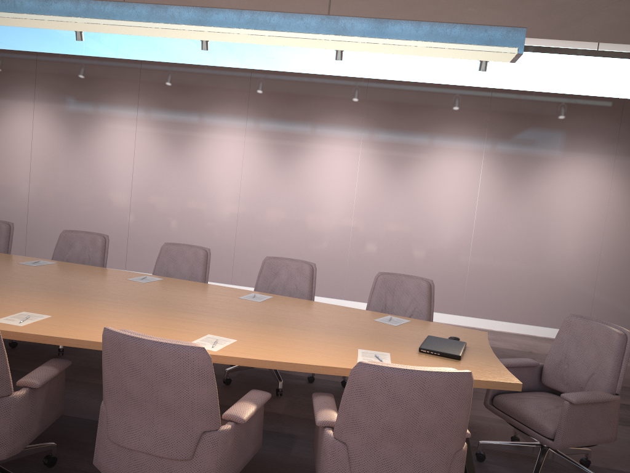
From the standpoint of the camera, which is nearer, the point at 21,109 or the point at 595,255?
the point at 595,255

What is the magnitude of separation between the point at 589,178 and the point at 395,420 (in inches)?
227

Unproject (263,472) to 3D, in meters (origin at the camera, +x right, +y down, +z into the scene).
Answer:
(-0.28, 1.30, 3.00)

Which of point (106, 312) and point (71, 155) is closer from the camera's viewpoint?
point (106, 312)

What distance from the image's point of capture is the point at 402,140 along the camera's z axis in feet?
23.1

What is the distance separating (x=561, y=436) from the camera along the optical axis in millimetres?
2917

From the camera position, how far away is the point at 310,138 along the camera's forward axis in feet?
23.6

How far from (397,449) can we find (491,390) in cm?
153

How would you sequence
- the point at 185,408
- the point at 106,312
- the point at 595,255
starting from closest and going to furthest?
1. the point at 185,408
2. the point at 106,312
3. the point at 595,255

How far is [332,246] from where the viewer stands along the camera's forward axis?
726 cm

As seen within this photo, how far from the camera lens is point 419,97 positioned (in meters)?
6.96

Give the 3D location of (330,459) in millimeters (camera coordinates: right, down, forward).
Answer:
(60, 894, 2187)

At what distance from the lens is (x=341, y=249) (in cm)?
725

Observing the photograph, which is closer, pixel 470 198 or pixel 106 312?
pixel 106 312

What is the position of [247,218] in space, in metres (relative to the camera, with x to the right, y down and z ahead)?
(-0.92, -0.24, 7.40)

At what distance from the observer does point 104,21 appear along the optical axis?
321 cm

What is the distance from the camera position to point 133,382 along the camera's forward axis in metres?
2.12

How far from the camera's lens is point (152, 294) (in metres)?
3.69

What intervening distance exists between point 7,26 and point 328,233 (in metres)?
5.68

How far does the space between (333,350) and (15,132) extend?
6.94 metres

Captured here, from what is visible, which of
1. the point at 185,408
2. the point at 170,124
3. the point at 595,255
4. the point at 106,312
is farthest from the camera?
the point at 170,124

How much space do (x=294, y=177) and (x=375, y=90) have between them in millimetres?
1537

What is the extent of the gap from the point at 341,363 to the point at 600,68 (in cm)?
618
